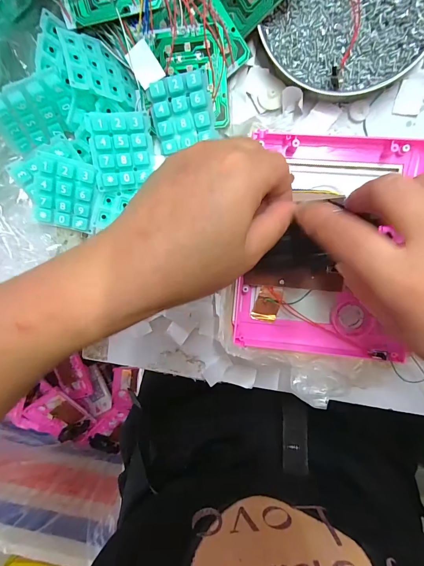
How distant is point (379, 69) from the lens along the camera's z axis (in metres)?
0.24

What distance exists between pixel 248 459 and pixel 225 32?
36.3 cm

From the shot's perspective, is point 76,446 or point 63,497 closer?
point 63,497

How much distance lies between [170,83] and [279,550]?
322 millimetres

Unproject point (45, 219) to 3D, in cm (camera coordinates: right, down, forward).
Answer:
(-14.0, -5.3, 25.9)

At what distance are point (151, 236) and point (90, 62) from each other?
0.18 metres

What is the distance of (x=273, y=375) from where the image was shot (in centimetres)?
29.1

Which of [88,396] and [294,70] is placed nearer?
[294,70]

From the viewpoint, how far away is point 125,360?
0.30m

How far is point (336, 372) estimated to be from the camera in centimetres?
24.2

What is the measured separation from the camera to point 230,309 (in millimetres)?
246

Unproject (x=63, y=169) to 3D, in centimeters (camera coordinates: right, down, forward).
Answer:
(-11.7, -9.0, 24.3)

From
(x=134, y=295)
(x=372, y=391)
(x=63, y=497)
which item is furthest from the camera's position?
(x=63, y=497)

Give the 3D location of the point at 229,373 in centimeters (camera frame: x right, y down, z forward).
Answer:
(1.7, 8.6, 29.3)

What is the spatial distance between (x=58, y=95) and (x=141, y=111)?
0.06 metres

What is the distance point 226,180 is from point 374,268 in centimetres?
8.1

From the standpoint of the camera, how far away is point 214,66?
241mm

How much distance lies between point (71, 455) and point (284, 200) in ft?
3.31

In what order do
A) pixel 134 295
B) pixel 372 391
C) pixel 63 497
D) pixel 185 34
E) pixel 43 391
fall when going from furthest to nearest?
1. pixel 43 391
2. pixel 63 497
3. pixel 372 391
4. pixel 185 34
5. pixel 134 295

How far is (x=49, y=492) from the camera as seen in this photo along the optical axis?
31.15 inches

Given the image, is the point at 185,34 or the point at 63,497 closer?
the point at 185,34

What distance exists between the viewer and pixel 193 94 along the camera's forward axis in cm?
23.8

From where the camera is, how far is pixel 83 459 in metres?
0.91
